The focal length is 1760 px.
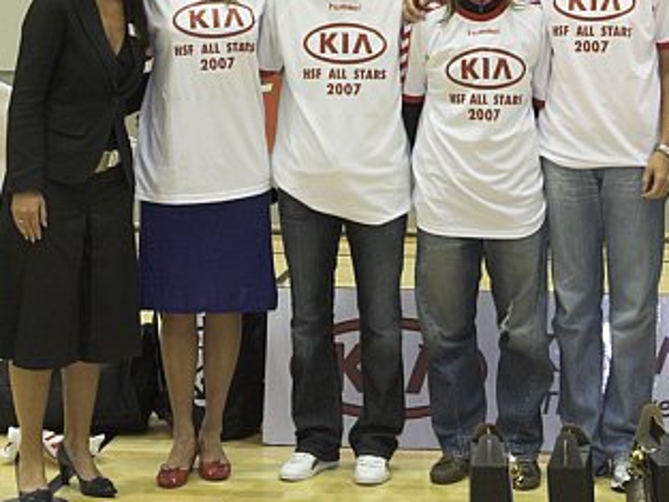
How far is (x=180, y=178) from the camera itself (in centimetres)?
489

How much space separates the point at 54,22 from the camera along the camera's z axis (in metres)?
4.64

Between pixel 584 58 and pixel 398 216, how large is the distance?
68 cm

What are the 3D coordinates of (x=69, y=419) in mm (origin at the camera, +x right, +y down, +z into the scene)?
(-746, 475, 5005)

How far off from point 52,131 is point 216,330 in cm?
81

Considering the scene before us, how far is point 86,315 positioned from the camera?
4.78m

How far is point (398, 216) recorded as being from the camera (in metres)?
4.88

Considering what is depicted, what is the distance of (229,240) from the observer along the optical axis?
16.2ft

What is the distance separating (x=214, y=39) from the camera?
4.84 m

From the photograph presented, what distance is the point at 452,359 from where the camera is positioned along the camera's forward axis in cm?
496

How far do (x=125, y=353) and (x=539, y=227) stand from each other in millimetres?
1180

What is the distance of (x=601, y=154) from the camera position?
15.3ft

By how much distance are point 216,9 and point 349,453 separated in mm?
1453

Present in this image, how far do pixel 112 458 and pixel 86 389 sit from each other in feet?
1.62

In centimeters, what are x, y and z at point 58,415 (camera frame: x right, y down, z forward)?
(-85, 51, 551)

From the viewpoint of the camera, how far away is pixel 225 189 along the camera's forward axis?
490 centimetres

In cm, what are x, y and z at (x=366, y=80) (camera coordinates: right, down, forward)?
(9, -47, 484)

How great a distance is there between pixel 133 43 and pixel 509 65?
1.02 m
